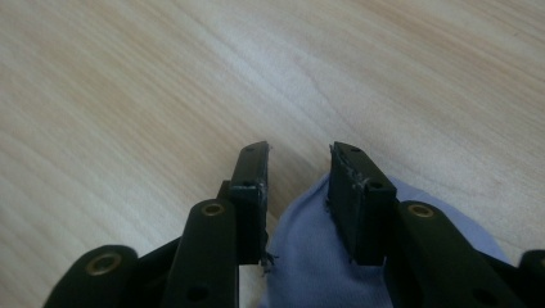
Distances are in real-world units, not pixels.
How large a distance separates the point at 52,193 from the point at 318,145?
0.380 ft

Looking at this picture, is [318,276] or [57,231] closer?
[318,276]

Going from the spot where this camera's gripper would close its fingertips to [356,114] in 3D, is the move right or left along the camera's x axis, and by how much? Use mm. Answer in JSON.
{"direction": "right", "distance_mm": 27}

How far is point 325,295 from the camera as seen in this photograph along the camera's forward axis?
0.084 meters

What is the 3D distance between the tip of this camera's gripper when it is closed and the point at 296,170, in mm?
3

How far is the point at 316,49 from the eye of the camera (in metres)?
0.125

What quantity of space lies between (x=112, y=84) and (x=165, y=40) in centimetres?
3.2

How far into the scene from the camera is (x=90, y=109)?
126 mm

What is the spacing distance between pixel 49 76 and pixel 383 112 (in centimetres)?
15.4

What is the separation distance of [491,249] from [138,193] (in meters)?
0.133

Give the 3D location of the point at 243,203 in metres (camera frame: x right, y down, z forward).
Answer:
(-0.007, 0.013, 0.073)

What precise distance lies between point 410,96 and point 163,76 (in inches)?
4.30

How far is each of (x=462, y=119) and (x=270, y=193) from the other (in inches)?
3.33

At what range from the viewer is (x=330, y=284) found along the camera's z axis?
0.277ft

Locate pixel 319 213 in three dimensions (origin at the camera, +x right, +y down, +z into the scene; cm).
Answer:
(1.5, 2.0, 9.1)

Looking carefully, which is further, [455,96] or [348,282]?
[455,96]

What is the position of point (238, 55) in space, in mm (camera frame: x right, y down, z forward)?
(-15, -45, 127)

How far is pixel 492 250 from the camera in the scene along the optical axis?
91mm

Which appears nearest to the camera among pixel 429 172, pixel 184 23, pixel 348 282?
pixel 348 282

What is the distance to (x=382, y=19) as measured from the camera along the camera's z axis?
0.413 feet

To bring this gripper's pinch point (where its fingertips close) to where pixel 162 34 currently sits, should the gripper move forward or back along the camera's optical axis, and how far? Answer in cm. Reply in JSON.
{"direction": "forward", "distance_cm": 1.9}

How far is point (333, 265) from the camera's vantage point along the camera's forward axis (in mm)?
85

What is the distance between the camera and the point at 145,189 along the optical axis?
11.7 cm

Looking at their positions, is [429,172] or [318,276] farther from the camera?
[429,172]

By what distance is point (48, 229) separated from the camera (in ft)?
0.383

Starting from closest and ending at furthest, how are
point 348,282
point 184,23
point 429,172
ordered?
point 348,282 < point 429,172 < point 184,23

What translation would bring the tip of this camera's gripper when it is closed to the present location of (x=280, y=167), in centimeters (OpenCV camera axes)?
(-0.5, -0.1, 0.3)
